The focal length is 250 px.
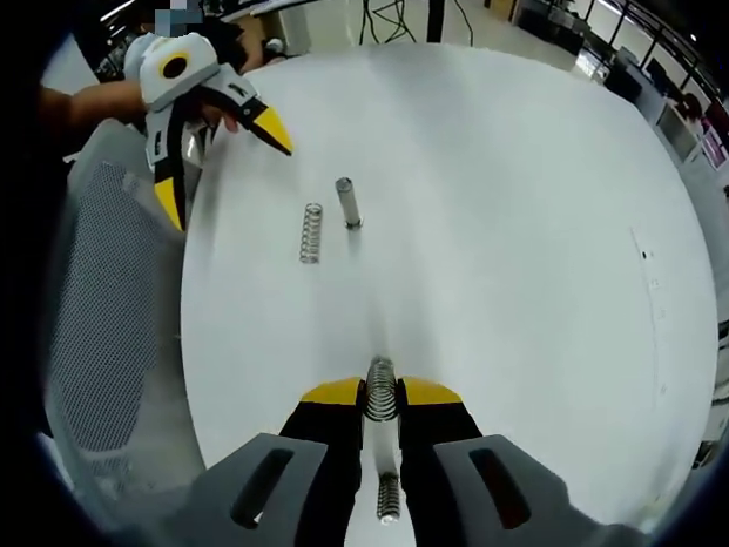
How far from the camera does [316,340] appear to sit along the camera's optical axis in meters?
0.19

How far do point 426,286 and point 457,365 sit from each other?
0.219ft

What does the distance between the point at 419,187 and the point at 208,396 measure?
0.918 ft

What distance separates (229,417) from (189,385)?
55 millimetres

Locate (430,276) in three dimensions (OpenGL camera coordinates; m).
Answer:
(0.052, -0.002, -0.193)

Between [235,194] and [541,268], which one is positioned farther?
[235,194]

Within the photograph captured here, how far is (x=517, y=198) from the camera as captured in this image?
20.7cm

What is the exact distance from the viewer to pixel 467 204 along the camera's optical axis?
20.8 cm

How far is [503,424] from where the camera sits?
0.15 meters

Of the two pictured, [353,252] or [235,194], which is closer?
[353,252]

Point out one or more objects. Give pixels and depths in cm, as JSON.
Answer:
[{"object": "spring", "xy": [385, 399], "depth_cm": 10.6}]

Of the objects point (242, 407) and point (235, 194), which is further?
point (235, 194)

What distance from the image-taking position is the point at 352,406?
8.2 cm

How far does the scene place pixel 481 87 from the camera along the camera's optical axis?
265 mm

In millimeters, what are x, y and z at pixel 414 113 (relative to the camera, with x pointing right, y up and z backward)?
(59, 192, -249)

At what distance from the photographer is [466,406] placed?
161mm

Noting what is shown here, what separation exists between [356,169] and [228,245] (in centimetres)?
14.6

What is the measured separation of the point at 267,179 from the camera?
23.6 cm
